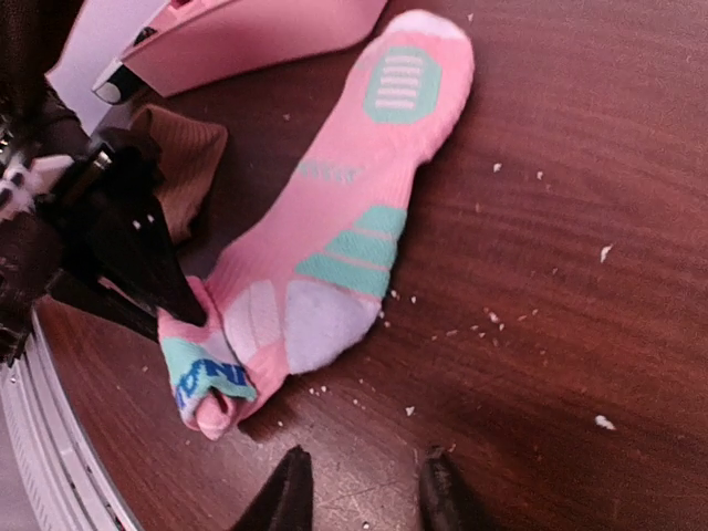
Input: On the screen, which way vertically is the pink sock at (299, 287) from the tan ribbed sock at (193, 144)? Up or down?
Output: Down.
Input: If the pink sock at (299, 287) is the reference, is the tan ribbed sock at (193, 144) closer to the camera or farther away?
Output: Farther.
Input: Is the claw right of the pink sock at (299, 287)? Return a boolean.
Output: True
Input: gripper needs to line up with the tan ribbed sock at (193, 144) — move left or right?
Output: Left.
